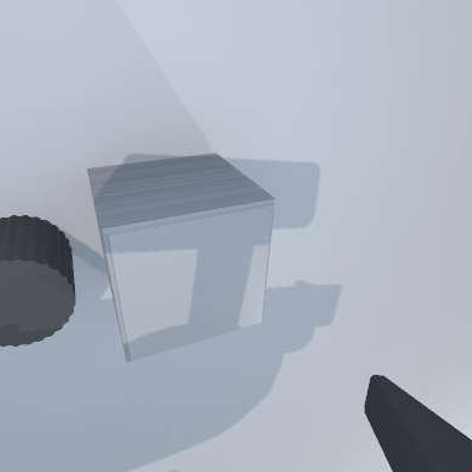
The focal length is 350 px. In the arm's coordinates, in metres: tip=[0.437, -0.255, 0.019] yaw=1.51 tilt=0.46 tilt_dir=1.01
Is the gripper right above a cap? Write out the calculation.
Cap: at (15, 283)
Where the gripper would land: (150, 327)
Error right in the picture ≈ -0.032 m
Error up in the picture ≈ 0.010 m
Picture right, in the arm's axes = (cos(yaw), sin(yaw)) = (cos(1.51), sin(1.51)) = (0.061, 0.998)
Picture up, in the arm's axes = (-sin(yaw), cos(yaw)) = (-0.998, 0.061)
Move = error right × picture right + error up × picture up = -0.032 × (0.061, 0.998) + 0.010 × (-0.998, 0.061) = (-0.012, -0.031) m
Goal = tip + move = (0.437, -0.255) + (-0.012, -0.031) = (0.425, -0.286) m
Distance to move = √((-0.012)² + (-0.031)²) = 0.033 m
Lined up (within 0.02 m)? 0.033 ≥ 0.02, so no
